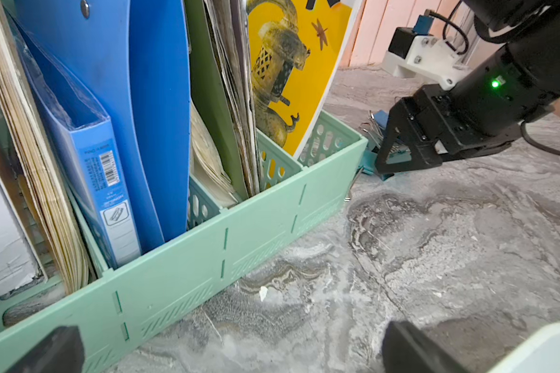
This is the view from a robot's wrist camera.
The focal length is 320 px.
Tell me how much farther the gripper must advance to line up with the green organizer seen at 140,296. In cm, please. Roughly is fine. 8 cm
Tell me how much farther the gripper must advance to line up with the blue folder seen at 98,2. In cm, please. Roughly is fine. 9 cm
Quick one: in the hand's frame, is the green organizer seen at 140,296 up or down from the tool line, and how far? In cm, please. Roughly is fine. down: 8 cm
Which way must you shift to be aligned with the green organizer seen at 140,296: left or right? left
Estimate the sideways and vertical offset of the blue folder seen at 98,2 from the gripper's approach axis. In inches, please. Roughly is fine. left: 2 in, up: 3 in
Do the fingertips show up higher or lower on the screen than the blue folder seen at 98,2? lower
